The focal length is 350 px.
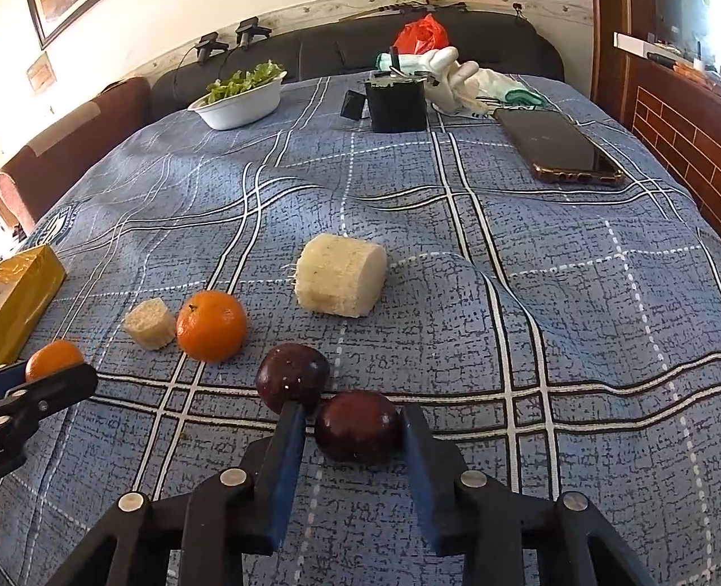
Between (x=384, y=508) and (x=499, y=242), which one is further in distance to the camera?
(x=499, y=242)

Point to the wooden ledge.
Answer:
(720,158)

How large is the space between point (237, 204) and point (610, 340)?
262 mm

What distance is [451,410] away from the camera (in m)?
0.124

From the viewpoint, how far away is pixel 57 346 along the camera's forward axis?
12.8 cm

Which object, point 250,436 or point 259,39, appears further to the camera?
point 259,39

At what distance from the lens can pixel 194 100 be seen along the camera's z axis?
128.4 cm

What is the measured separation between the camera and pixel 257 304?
0.599ft

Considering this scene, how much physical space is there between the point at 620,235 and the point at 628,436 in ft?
0.361

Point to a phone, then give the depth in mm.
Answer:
(557, 153), 226 mm

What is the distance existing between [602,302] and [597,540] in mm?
127

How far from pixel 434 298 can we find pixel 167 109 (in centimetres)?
174.5

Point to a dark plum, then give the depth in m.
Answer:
(358, 425), 0.106 m

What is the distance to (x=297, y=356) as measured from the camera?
131 millimetres

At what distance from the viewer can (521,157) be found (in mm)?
244

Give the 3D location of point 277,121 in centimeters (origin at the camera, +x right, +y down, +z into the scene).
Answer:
(-10.7, -22.9, 41.1)

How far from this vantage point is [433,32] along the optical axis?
71.0cm

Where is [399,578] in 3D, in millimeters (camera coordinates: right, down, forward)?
(14, 90, 82)

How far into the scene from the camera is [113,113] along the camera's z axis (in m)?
1.214

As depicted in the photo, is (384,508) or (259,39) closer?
(384,508)
